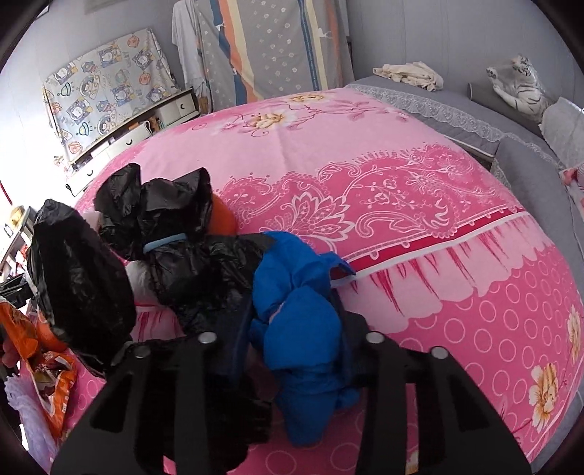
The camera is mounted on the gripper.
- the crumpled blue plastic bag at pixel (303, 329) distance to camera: 0.08 m
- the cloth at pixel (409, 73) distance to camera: 1.07 m
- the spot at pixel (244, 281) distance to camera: 0.12 m
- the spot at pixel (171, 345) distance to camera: 0.07 m
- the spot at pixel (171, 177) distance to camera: 0.26 m
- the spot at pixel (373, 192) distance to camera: 0.18 m
